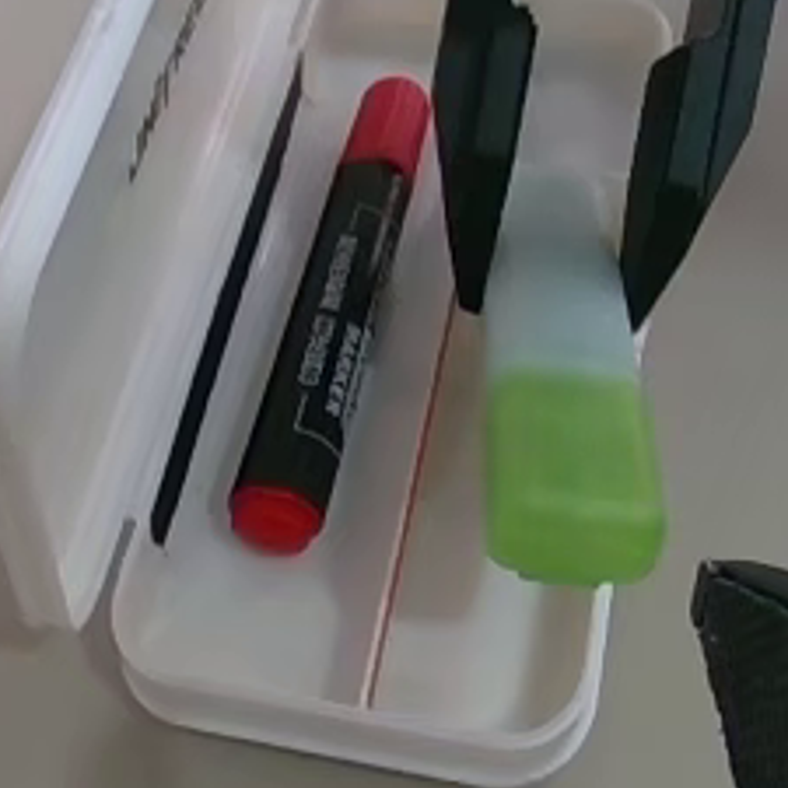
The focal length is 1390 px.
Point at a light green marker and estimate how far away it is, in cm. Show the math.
Position in the image: (572, 481)
Edge pixels: (489, 381), (640, 378)
Apparent span = √((640 − 489)² + (381 − 378)²) = 151 px
Physical span ≈ 2.2 cm
Distance from the camera = focal length × physical span ÷ apparent span = 1390 × 2.2 ÷ 151 = 20.3 cm
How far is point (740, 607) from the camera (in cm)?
9.8
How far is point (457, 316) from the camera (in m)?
0.28
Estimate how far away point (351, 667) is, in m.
0.24
